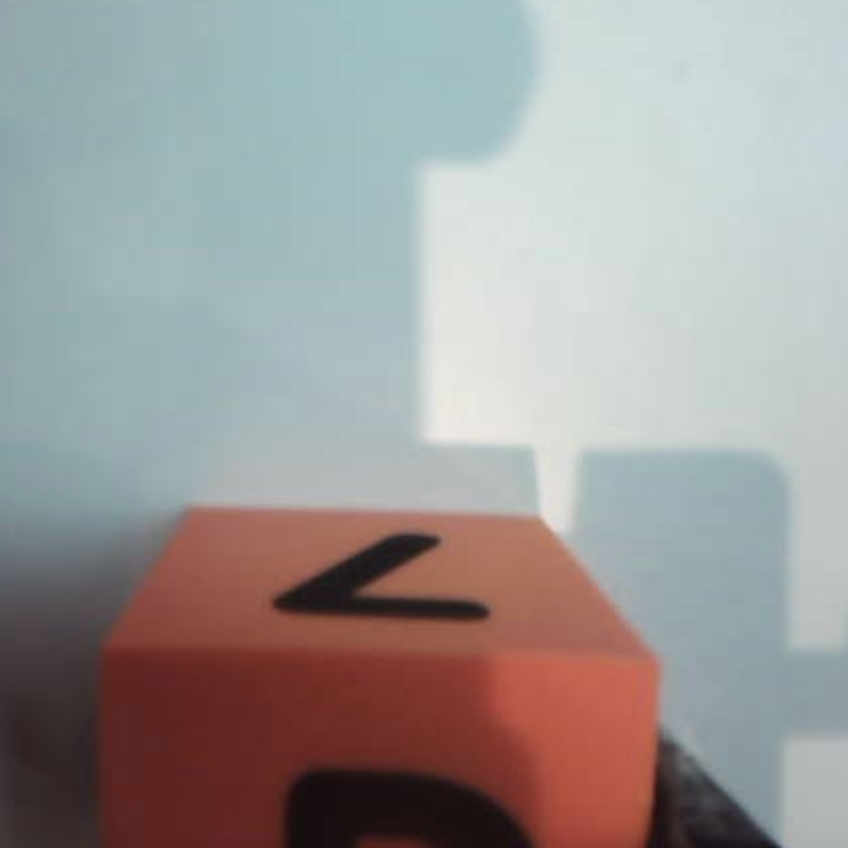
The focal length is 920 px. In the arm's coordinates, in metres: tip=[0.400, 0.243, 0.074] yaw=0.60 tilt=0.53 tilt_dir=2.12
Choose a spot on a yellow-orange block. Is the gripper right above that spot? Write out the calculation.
Yellow-orange block: pixel (327, 676)
Where the gripper would land: (264, 717)
Offset right in the image ≈ 0.006 m
Offset up in the image ≈ 0.009 m
Image right, in the arm's axes = (cos(yaw), sin(yaw)) = (cos(0.60), sin(0.60)) = (0.825, 0.565)
Image up, in the arm's axes = (-sin(yaw), cos(yaw)) = (-0.565, 0.825)
Move = offset right × image right + offset up × image up = 0.006 × (0.825, 0.565) + 0.009 × (-0.565, 0.825) = (0.000, 0.011) m
New position = tip + move = (0.400, 0.243) + (0.000, 0.011) = (0.400, 0.254) m
Length of the move = √(0.000² + 0.011²) = 0.011 m
Lined up (within 0.02 m)? 0.011 < 0.02, so yes
